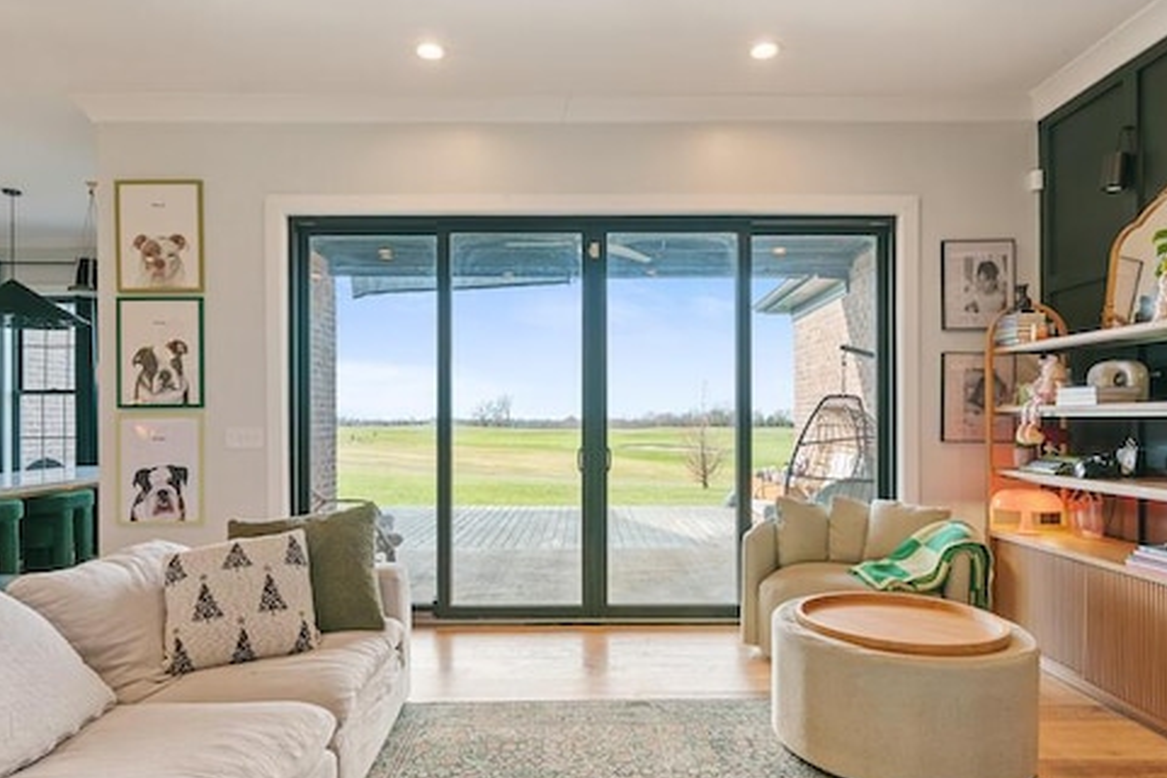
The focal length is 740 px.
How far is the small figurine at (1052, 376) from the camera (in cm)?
360.9
